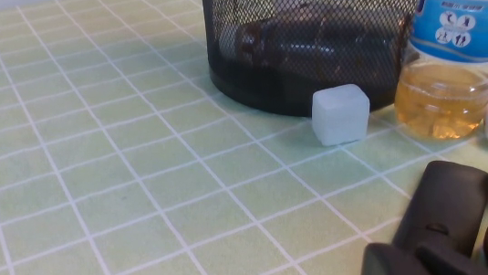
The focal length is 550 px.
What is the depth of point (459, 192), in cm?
31.7
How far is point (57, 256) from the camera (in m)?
0.326
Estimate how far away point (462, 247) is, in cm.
28.5
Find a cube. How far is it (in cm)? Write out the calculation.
Location: (340, 109)
Opposite edges: (311, 120), (369, 109)
Size in the image = √((369 - 311)² + (120 - 109)²) = 59 px
Actual size ≈ 3.9 cm
Distance from the camera = focal length × actual size / size in the image = 550 × 3.9 / 59 = 36.4 cm
